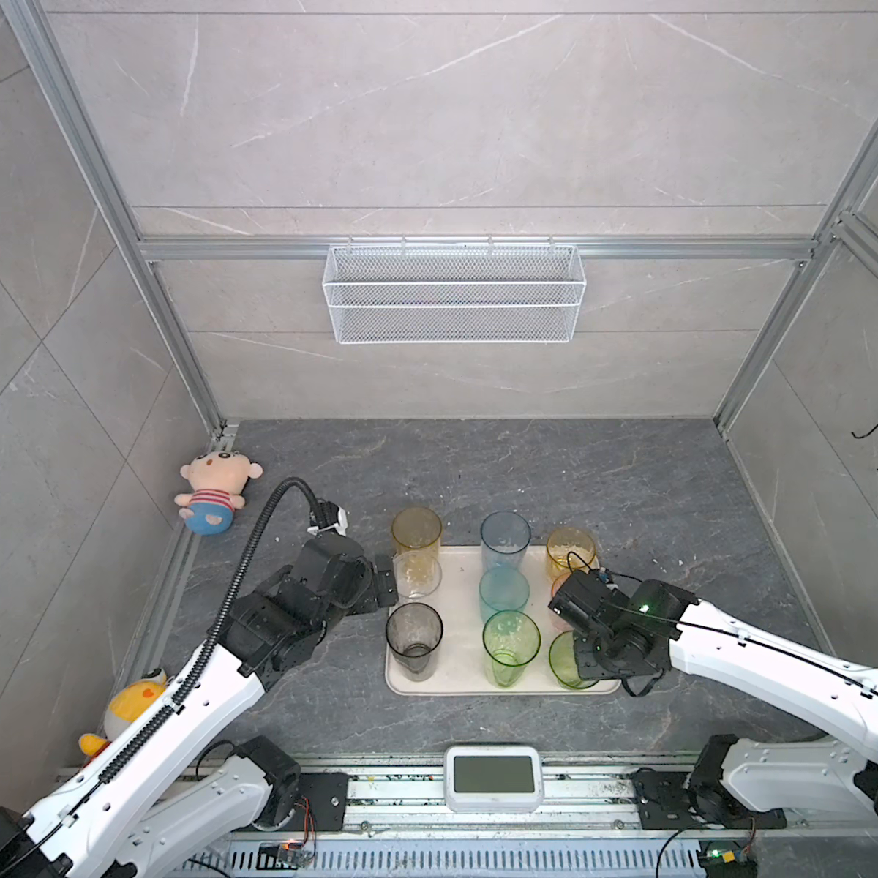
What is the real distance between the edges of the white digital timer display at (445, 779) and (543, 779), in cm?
13.5
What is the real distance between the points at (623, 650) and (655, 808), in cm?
34.1
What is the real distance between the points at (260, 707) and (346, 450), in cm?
54.8
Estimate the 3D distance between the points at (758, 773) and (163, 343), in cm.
118.2
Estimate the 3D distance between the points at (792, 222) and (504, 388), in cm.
60.1
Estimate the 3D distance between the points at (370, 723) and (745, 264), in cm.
103.3
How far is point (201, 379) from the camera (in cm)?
116.0
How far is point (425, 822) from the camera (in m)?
0.74
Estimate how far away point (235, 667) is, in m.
0.48
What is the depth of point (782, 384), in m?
1.08
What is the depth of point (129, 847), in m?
0.48
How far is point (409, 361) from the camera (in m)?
1.16
